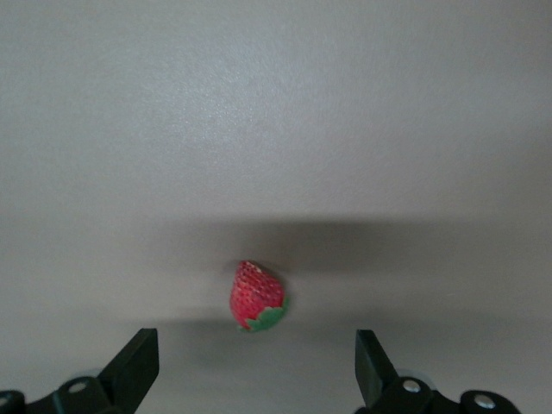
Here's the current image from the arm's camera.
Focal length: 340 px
Prompt: How wide must the gripper open to fit around the red strawberry seen at 257,301 (cm)? Tell me briefly.
Response: I'd put it at 3.0cm.

Prompt: Find the distance between the red strawberry seen at 257,301 and the camera. [cm] Tell me briefly.
Response: 17.0cm, roughly.

